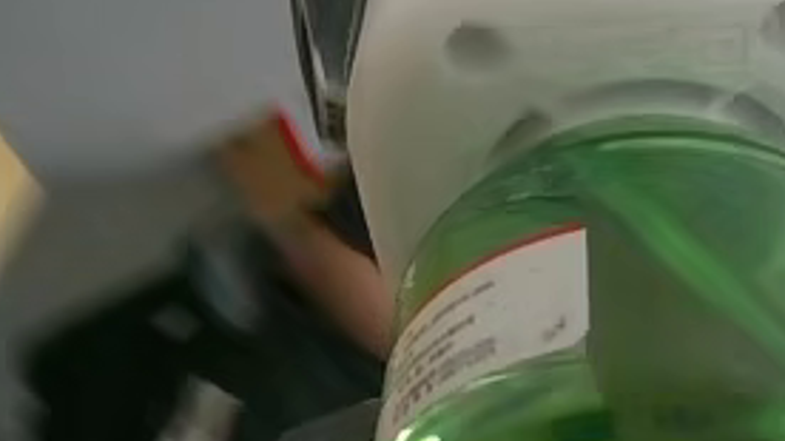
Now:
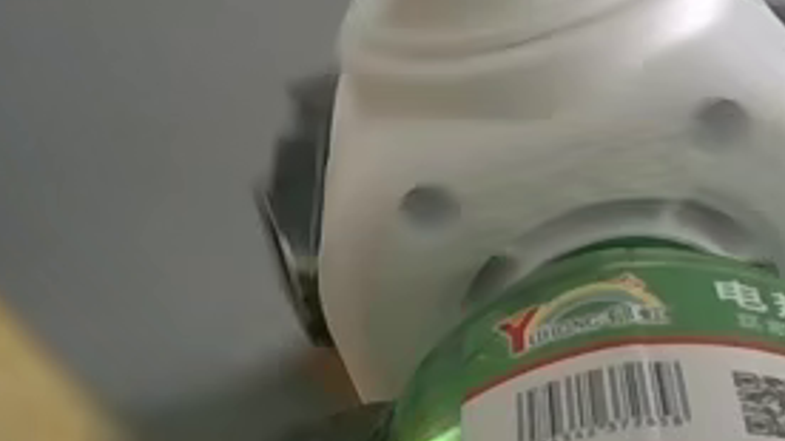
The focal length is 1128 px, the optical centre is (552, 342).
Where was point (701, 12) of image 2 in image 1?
moved
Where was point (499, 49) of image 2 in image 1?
moved
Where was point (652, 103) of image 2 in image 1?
moved
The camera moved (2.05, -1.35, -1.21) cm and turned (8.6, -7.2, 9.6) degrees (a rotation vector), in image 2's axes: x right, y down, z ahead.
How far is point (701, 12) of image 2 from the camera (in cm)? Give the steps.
In image 1: it moved, so can't triangulate
Depth ≈ 9.7 cm
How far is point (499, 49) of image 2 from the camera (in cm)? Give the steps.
In image 1: it moved, so can't triangulate
Depth ≈ 9.5 cm
